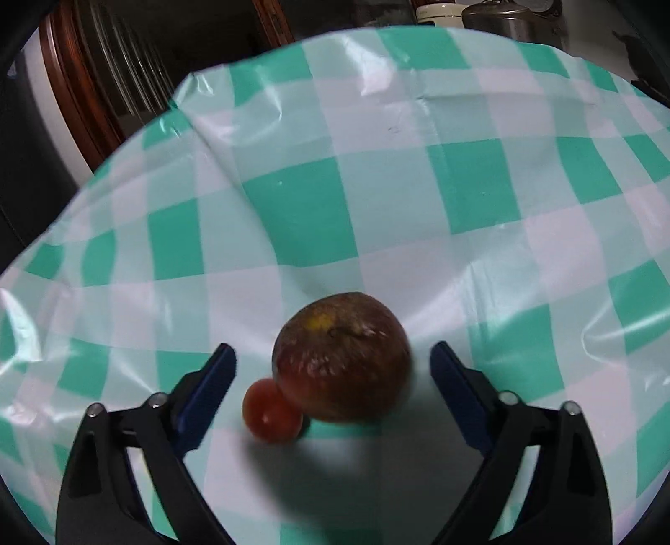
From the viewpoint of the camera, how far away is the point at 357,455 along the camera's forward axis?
0.113m

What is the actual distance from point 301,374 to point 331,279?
0.204ft

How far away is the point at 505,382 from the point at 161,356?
23.6 cm

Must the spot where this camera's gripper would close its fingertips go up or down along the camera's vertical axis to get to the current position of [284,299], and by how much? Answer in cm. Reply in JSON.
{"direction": "up", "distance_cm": 2.2}

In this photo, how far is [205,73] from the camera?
0.421 feet

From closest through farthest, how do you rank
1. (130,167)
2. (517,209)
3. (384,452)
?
1. (384,452)
2. (517,209)
3. (130,167)

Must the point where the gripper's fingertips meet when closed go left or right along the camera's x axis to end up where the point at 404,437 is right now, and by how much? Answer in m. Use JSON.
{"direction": "right", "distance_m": 0.034}

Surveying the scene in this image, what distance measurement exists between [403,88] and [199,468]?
0.908ft

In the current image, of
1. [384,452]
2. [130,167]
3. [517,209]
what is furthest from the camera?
[130,167]

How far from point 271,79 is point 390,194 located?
0.348ft

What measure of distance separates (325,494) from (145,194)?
0.241 m

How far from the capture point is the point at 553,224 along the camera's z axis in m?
0.125

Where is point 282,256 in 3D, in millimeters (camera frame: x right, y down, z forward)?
(-33, -11, 152)

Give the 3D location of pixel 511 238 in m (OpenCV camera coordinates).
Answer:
(0.108, -0.023, 0.134)

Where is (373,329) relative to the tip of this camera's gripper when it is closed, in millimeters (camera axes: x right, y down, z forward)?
(13, -16, -32)

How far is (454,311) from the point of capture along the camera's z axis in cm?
14.0

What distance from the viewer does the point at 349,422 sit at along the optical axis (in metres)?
0.097

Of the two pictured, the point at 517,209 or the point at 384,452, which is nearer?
the point at 384,452

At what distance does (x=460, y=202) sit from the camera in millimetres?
134

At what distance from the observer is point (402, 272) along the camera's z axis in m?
0.141

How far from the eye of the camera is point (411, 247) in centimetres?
13.8

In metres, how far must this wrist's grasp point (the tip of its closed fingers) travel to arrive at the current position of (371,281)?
0.039

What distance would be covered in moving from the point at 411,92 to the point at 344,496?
23.0cm

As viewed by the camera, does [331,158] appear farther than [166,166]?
No

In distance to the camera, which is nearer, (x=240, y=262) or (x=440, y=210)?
(x=440, y=210)

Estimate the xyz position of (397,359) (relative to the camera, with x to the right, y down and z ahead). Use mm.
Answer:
(24, 33, 98)

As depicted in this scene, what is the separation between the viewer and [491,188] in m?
0.132
